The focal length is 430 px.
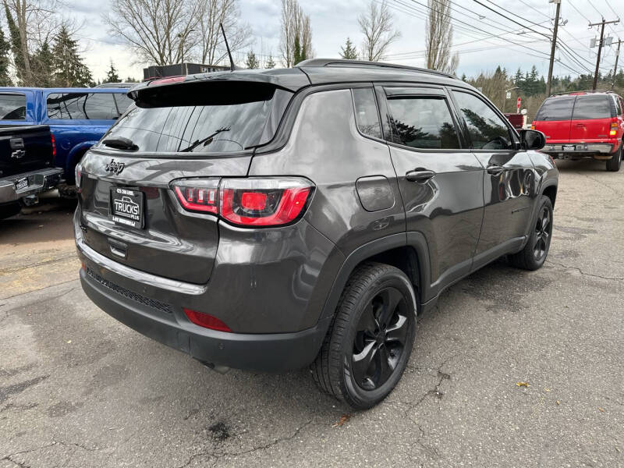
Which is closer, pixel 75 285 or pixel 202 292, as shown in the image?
pixel 202 292

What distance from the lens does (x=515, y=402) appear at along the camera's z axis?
2375 millimetres

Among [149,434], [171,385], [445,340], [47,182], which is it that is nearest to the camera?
[149,434]

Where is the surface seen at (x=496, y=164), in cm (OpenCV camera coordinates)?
(139, -52, 327)

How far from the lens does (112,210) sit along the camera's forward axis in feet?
7.35

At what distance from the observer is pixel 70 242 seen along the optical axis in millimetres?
5629

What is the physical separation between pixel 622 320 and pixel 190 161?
3344 mm

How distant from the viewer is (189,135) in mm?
2098

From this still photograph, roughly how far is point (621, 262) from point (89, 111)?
314 inches

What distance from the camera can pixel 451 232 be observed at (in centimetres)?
275

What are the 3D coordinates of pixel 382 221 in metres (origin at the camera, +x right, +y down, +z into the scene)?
(0.35, -0.06, 2.16)

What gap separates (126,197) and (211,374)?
122 centimetres

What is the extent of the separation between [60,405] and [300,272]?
1.65 m

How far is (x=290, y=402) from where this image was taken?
2.42 meters

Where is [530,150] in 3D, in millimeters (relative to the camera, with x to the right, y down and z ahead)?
(1978, -754, 3943)

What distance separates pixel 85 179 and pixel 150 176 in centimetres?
72

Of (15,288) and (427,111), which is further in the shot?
(15,288)

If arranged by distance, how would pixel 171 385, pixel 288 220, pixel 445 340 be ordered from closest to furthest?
1. pixel 288 220
2. pixel 171 385
3. pixel 445 340

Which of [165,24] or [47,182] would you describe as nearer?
[47,182]

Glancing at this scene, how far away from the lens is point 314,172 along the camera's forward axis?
189cm

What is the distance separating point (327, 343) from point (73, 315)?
245 centimetres

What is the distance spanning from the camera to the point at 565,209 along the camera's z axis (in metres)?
7.42

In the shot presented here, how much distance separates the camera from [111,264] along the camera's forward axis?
226cm
